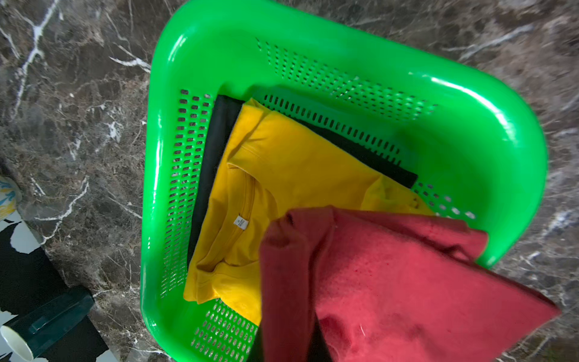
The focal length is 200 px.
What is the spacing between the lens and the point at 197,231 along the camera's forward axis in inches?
9.85

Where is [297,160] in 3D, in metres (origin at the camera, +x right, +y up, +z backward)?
(0.011, 0.023, -0.204)

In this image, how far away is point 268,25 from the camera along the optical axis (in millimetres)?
125

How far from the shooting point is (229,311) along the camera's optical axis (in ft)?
0.986

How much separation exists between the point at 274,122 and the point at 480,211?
17.3 cm

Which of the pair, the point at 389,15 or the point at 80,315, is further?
the point at 80,315

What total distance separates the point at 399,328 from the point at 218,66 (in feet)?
0.742

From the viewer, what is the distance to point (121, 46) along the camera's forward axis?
0.266 meters

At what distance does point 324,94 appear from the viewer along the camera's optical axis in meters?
0.192

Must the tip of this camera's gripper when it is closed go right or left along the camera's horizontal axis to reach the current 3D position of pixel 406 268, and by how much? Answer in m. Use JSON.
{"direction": "right", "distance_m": 0.066}

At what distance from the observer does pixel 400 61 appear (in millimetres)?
111

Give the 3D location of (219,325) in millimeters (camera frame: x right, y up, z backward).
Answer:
(-96, -189, -290)

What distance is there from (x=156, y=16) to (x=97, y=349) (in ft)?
2.426

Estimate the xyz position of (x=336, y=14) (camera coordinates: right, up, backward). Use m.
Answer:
(0.047, 0.151, -0.194)

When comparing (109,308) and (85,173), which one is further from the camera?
(109,308)

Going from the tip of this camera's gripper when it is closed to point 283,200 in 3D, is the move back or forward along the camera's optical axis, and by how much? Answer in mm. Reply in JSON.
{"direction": "forward", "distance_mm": 113}

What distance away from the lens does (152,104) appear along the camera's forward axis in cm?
16.2

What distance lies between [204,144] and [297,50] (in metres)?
0.130

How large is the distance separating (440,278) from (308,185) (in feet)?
0.394

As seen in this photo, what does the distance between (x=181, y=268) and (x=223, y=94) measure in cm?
21.4

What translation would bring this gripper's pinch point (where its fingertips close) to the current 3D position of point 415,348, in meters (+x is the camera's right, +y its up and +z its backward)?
(0.084, -0.050, -0.038)

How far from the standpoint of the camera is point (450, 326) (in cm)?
12.7

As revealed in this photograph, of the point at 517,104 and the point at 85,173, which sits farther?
the point at 85,173

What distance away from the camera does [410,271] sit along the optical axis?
11.3 centimetres

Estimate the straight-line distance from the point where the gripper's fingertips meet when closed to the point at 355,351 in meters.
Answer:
0.077

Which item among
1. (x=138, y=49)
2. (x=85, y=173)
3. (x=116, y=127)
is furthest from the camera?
(x=85, y=173)

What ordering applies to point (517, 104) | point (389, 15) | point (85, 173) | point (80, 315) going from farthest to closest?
point (80, 315) > point (85, 173) > point (389, 15) > point (517, 104)
